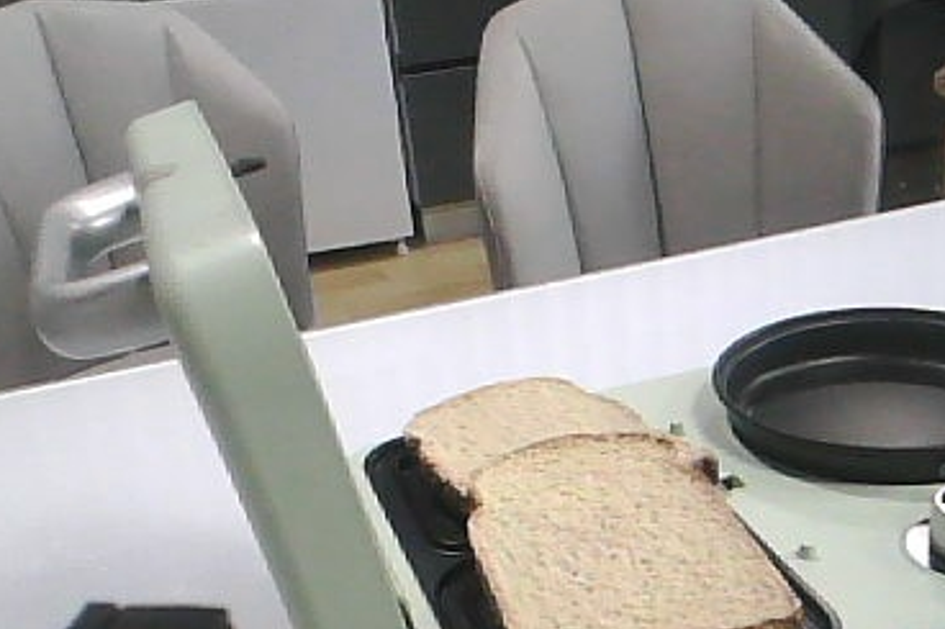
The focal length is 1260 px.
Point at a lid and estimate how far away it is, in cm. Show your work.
Pixel: (219, 299)
Edges: (216, 437), (320, 393)
Size in the image = sqrt((320 - 216)^2 + (437 - 393)^2) = 113 px
True size ≈ 3.0 cm
Depth = focal length * true size / size in the image = 1260 * 3.0 / 113 = 33.5 cm
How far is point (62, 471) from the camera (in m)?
0.762
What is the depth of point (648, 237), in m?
1.510
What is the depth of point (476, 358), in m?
0.865
